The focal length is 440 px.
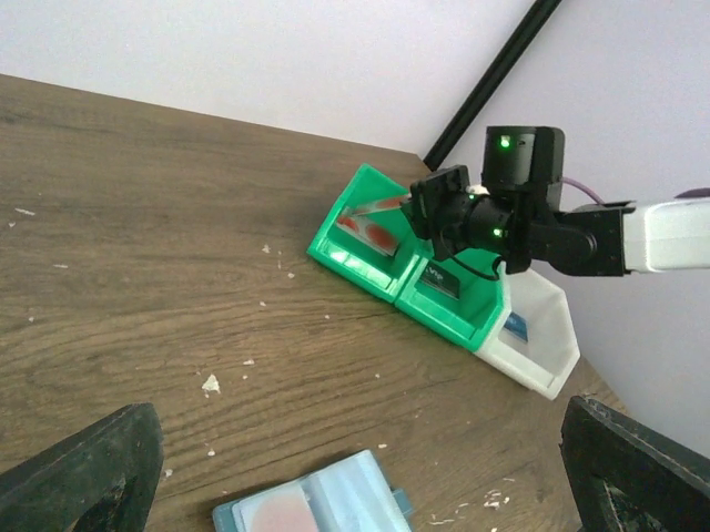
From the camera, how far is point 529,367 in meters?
0.542

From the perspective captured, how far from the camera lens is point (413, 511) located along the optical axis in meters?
0.379

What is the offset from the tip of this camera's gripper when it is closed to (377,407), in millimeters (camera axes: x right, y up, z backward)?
(18, -104, -343)

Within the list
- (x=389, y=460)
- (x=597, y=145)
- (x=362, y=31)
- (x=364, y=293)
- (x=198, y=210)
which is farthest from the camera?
(x=597, y=145)

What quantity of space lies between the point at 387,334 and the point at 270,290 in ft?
0.489

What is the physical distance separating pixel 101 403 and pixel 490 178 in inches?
14.90

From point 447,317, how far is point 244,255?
25.2 cm

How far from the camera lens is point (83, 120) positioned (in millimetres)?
518

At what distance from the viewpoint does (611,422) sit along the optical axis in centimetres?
7.8

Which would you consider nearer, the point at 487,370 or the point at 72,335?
the point at 72,335

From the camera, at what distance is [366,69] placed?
745 millimetres

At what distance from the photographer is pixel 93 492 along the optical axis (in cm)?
7.3

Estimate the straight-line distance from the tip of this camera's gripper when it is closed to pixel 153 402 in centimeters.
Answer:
29.6

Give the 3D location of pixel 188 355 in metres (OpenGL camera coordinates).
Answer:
(-0.149, -0.074, -0.376)

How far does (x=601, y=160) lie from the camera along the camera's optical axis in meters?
0.746

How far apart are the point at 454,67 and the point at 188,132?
1.712 feet

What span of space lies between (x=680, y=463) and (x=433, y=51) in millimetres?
841

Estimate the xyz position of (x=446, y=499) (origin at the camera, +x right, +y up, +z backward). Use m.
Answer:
(0.081, -0.215, -0.404)

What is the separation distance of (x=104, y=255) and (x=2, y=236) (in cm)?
7.7

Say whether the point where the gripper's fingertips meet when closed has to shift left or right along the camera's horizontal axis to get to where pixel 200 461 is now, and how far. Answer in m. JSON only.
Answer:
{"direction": "left", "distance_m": 0.119}

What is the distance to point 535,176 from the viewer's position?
0.390 m

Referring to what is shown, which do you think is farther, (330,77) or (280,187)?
(330,77)

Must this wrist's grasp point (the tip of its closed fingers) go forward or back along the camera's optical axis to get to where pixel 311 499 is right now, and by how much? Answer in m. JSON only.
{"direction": "forward", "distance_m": 0.236}

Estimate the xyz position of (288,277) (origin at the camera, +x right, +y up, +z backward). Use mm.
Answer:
(-82, -9, -505)

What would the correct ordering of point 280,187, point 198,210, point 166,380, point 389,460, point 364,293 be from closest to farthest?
1. point 166,380
2. point 389,460
3. point 198,210
4. point 364,293
5. point 280,187

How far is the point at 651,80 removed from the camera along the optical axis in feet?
2.256

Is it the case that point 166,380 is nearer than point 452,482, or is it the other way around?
point 166,380
